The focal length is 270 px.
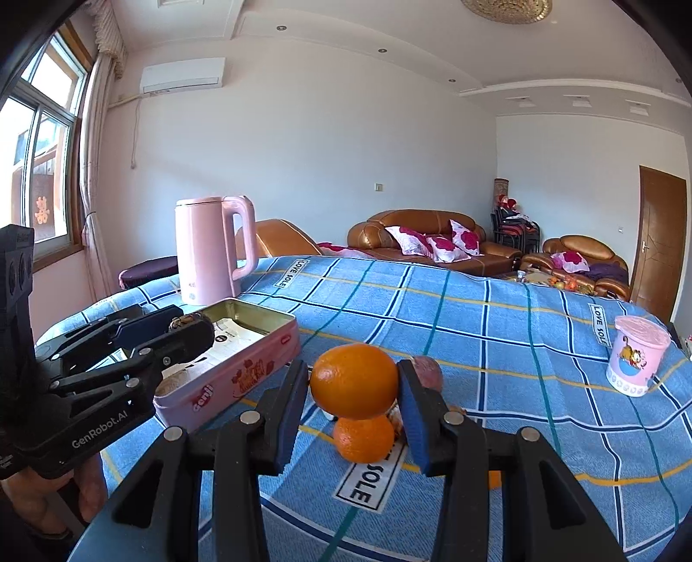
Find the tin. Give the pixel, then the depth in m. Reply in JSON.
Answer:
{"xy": [242, 376], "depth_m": 0.248}

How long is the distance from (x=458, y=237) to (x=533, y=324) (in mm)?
2769

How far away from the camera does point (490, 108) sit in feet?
10.163

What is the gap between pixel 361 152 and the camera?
2.551m

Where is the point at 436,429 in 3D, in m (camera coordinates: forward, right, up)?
(0.068, 0.026, -0.039)

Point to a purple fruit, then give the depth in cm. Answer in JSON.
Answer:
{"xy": [426, 372], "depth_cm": 22.5}

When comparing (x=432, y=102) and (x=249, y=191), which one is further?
(x=432, y=102)

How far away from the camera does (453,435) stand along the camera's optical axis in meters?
0.064

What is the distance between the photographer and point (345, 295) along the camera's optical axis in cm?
47.4

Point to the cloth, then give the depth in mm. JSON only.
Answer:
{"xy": [433, 303], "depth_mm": 425}

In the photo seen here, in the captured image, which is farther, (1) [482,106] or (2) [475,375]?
(1) [482,106]

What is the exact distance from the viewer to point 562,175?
2.679 m

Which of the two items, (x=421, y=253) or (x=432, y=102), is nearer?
(x=421, y=253)

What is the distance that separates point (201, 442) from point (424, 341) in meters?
0.324

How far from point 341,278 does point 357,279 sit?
3.3 centimetres

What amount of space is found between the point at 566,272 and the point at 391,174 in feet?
7.657

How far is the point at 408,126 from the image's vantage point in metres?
2.708

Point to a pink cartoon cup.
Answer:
[636, 361]

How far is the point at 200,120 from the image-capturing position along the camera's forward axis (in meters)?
1.697

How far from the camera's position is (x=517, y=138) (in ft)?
10.343

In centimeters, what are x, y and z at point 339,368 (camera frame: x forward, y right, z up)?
(10.5, -0.4, -2.9)
